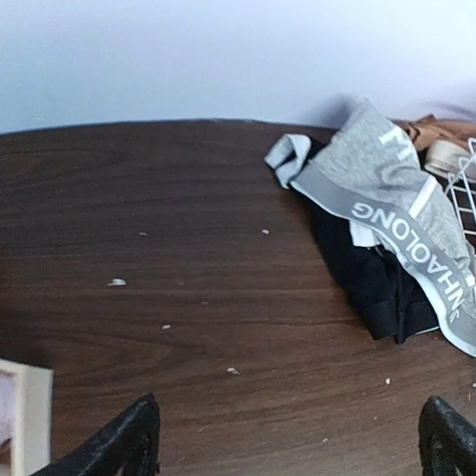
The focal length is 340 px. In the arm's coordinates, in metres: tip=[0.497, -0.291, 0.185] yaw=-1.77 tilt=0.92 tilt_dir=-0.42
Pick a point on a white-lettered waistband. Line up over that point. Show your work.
White-lettered waistband: at (410, 247)
Where the gripper would land: (230, 404)
Offset right in the picture ≈ 0.152 m
Offset up in the picture ≈ 0.137 m
Picture right, in the arm's axes = (cos(yaw), sin(yaw)) = (cos(-1.77), sin(-1.77)) = (-0.198, -0.980)
Picture up, in the arm's axes = (-sin(yaw), cos(yaw)) = (0.980, -0.198)
Move = offset right × picture right + offset up × picture up = 0.152 × (-0.198, -0.980) + 0.137 × (0.980, -0.198) = (0.104, -0.176) m
Target = tip + move = (0.497, -0.291) + (0.104, -0.176) = (0.601, -0.467) m
Length of the move = √(0.104² + (-0.176)²) = 0.204 m
Lined up before the move (within 0.02 m)? 0.204 ≥ 0.02, so no
